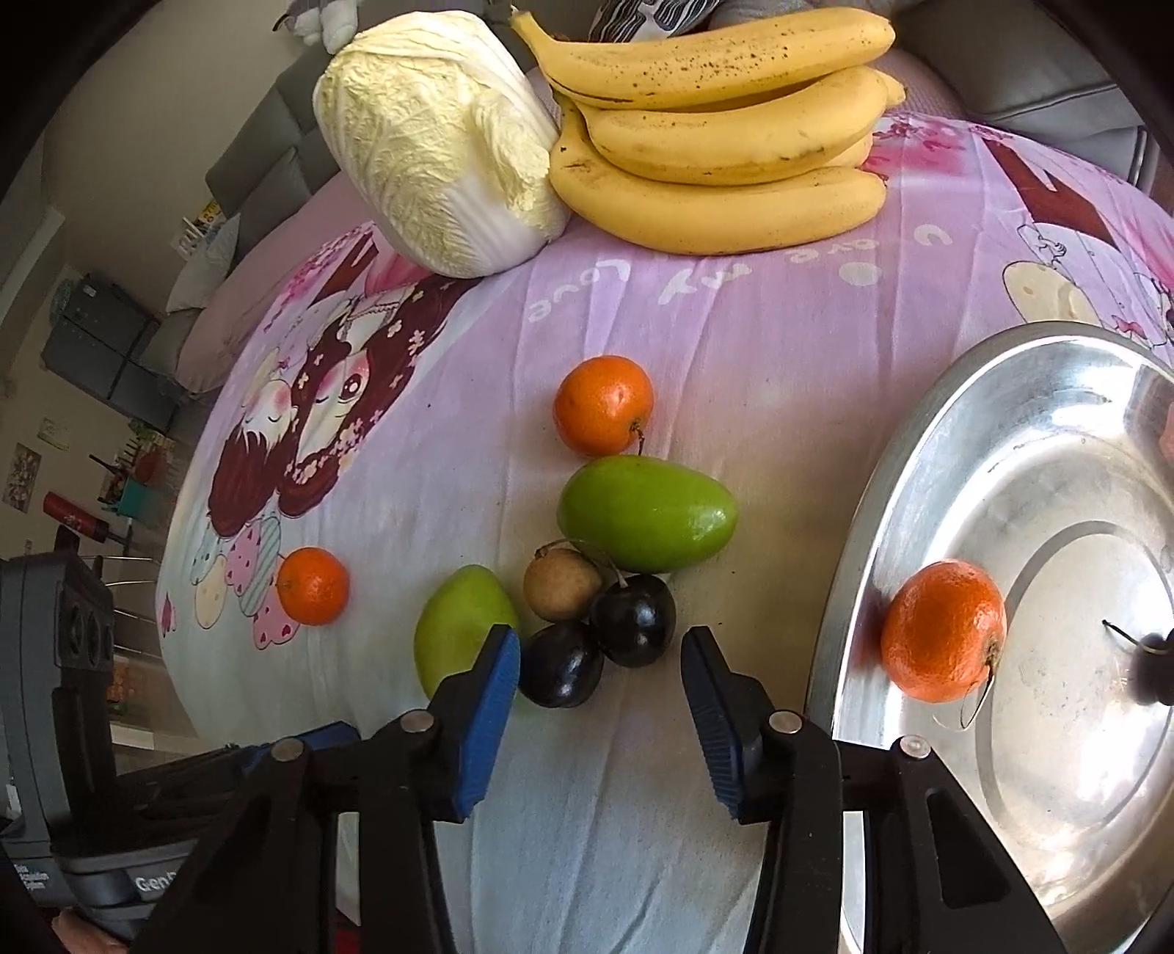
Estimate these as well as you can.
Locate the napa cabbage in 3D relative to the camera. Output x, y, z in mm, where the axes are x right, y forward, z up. [-68, 134, 157]
